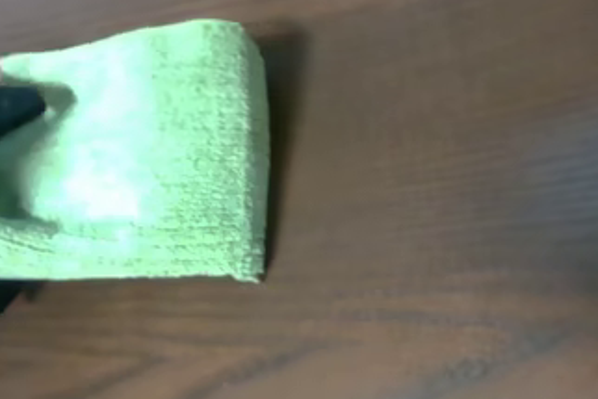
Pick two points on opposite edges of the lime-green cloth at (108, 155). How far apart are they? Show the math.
Actual span ≈ 11.4 cm
Opposite edges: (108, 39), (108, 277)
Span in pixels = 277 − 39 = 238 px
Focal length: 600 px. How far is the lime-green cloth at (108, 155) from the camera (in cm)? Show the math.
Depth = focal length × actual span / span in pixels = 600 × 11.4 / 238 = 28.7 cm
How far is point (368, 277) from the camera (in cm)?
26.7
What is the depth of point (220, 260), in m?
0.277
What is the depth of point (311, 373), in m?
0.263
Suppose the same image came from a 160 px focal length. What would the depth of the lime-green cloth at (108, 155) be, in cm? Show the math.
Depth = focal length × actual span / span in pixels = 160 × 11.4 / 238 = 7.7 cm
